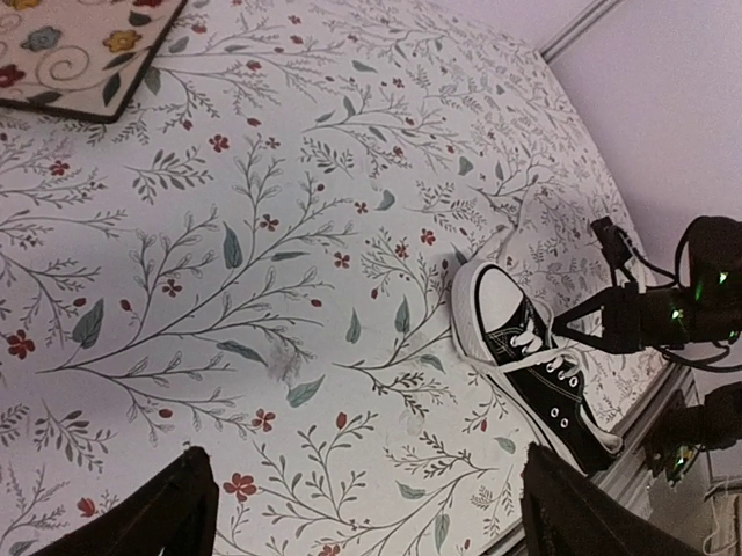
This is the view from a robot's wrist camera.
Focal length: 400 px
Query: Tool tip moves 300 mm along its heading. Still short of the shoe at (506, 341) afterwards?
A) Yes B) No
Result: B
Query: Should the end effector go left or right so it's aligned with the shoe?
A) right B) left
Result: A
